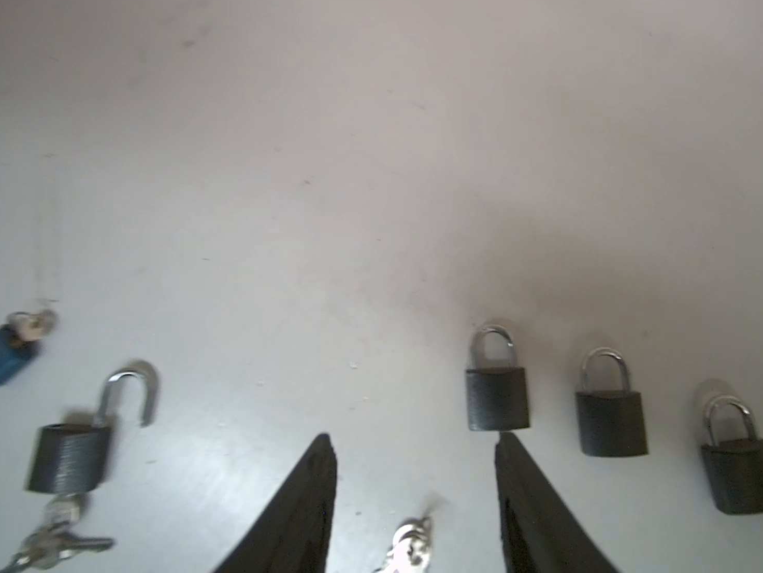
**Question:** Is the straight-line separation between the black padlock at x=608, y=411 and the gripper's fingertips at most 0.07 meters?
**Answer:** no

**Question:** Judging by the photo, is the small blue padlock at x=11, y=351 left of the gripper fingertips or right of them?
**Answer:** left

